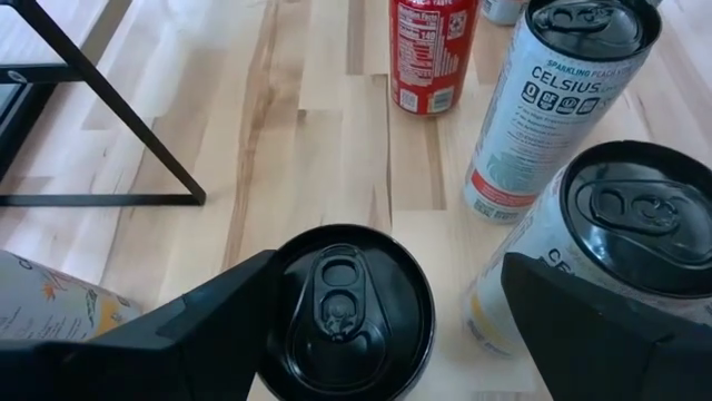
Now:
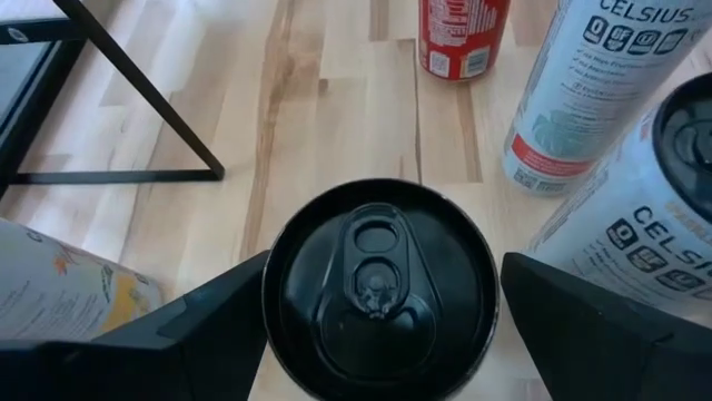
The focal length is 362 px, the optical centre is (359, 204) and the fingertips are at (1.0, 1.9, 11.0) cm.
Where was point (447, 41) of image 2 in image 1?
[415, 82]
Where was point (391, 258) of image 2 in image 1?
[351, 291]
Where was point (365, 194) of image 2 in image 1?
[332, 236]
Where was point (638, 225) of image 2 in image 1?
[551, 263]
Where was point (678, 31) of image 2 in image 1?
[592, 99]
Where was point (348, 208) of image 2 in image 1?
[318, 248]
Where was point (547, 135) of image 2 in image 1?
[499, 172]
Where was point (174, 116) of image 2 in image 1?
[156, 143]
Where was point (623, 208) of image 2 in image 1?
[542, 249]
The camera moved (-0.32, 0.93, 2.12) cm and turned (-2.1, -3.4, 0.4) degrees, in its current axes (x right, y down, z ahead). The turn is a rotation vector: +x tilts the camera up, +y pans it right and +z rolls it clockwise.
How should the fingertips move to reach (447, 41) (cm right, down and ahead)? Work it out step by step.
Same point in image 1: (415, 82)
Lens distortion: small
Without the rotation = (415, 82) rotated by (2.1, 3.4, -0.4) degrees = (437, 65)
Parallax in y = 65 − 41 = 24 px
Pixels from centre = 65 − 204 = -139 px
Depth = (focal length × move down − pixels from centre × move ahead) / parallax = (362 × 0.93 − (-139) × 2.12) / 24 = (336.66 − (-294.68)) / 24 = 631.34 / 24 = 26.3 cm
Right of the camera = (x − centre x) × depth / focal length = (447 − 359) × 26.3 / 362 = 6.4 cm
Down from the camera = (y − centre y) × depth / focal length = (41 − 204) × 26.3 / 362 = -11.8 cm
Offset = (right, down, depth) − fingertips = (6.4, -11.8, 26.3) − (1.0, 1.9, 11.0) = (5.4, -13.7, 15.3) cm
Between the fingers? no
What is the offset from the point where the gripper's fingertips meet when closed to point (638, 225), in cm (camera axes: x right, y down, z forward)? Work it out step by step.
Same point in image 1: (551, 263)
Lens distortion: small
Without the rotation = (551, 263) rotated by (2.1, 3.4, -0.4) degrees = (579, 250)
Parallax in x = 579 − 638 = -59 px
Pixels from centre = 579 − 359 = 220 px
Depth = (focal length × move right − pixels from centre × move ahead) / parallax = (362 × (-0.32) − 220 × 2.12) / (-59) = (-115.84 − 466.4) / (-59) = -582.24 / (-59) = 9.9 cm
Right of the camera = (x − centre x) × depth / focal length = (638 − 359) × 9.9 / 362 = 7.6 cm
Down from the camera = (y − centre y) × depth / focal length = (225 − 204) × 9.9 / 362 = 0.6 cm
Offset = (right, down, depth) − fingertips = (7.6, 0.6, 9.9) − (1.0, 1.9, 11.0) = (6.6, -1.3, -1.1) cm
Between the fingers? no
